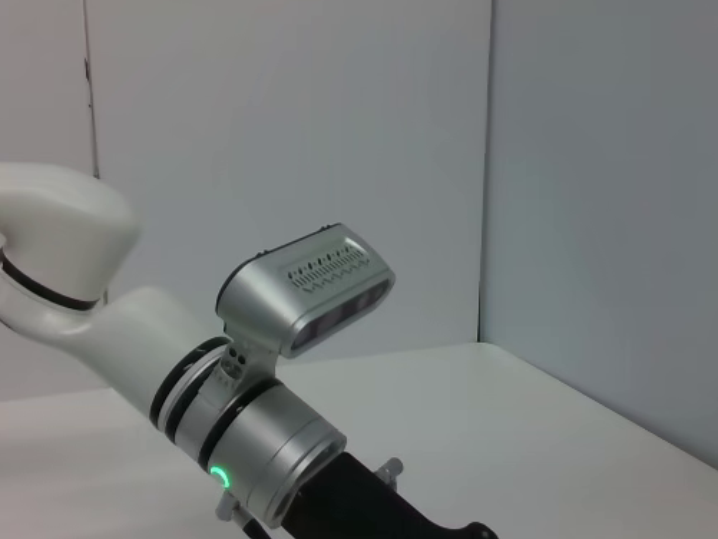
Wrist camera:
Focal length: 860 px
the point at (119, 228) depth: 46.1 cm
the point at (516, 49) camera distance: 85.6 cm
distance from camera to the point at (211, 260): 84.0 cm
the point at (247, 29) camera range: 79.8 cm
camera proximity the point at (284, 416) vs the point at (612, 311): The point at (284, 416)
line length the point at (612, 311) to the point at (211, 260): 37.7 cm
